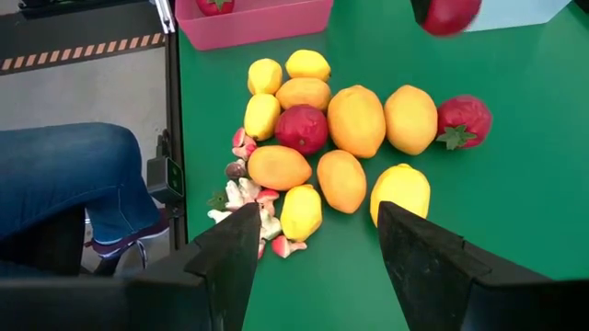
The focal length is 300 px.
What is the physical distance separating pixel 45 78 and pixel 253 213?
230.7 centimetres

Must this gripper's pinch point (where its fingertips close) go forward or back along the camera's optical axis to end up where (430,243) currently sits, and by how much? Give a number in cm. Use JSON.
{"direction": "back", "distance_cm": 3.5}

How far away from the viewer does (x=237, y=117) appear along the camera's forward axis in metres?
0.466

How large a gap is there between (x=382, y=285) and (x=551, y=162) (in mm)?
298

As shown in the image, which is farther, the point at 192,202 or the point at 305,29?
the point at 305,29

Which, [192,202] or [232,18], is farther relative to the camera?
[232,18]

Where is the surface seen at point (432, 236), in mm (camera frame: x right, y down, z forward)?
(36, 18, 77)

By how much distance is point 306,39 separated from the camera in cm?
53.5

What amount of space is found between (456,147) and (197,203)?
0.356 meters

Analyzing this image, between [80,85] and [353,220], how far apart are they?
197.0cm

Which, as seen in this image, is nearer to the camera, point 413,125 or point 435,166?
point 413,125

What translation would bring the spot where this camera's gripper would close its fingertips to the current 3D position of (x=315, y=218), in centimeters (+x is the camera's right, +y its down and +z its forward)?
(1.6, 4.4, 24.5)

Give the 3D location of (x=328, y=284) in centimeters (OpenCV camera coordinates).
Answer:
(4.2, 14.1, 35.6)

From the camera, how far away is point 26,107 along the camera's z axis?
5.556 ft

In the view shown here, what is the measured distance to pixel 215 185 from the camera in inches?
16.43

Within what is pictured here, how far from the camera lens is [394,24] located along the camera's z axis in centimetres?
54.5

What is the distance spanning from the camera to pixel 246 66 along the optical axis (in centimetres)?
51.2

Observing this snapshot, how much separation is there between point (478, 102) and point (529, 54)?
0.216m

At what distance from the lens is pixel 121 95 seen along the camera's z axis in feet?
5.577

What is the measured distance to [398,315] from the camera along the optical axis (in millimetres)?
339

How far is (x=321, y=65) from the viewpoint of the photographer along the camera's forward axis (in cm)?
45.4

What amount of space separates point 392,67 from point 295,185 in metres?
0.276

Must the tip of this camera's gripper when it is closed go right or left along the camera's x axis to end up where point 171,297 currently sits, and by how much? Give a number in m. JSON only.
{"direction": "left", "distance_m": 0.028}

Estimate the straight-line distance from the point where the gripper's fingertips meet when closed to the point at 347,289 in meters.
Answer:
0.281

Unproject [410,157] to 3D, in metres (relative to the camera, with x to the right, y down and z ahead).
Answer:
(0.166, -0.010, 0.424)

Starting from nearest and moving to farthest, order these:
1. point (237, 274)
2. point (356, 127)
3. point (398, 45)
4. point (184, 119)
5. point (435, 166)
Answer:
point (237, 274), point (356, 127), point (435, 166), point (184, 119), point (398, 45)

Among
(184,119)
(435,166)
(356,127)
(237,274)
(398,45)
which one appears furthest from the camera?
(398,45)
